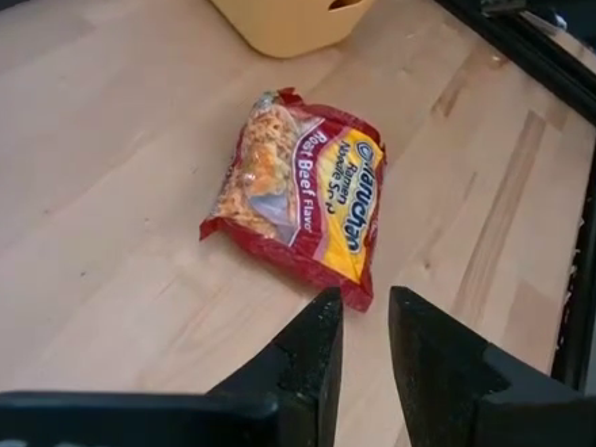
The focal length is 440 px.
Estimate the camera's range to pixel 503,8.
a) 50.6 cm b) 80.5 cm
a

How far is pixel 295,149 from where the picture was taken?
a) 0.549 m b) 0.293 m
b

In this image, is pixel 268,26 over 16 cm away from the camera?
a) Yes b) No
a

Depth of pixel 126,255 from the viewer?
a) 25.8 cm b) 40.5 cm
a

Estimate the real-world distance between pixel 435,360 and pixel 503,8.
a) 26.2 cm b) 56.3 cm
b

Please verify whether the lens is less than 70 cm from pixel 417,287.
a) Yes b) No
a

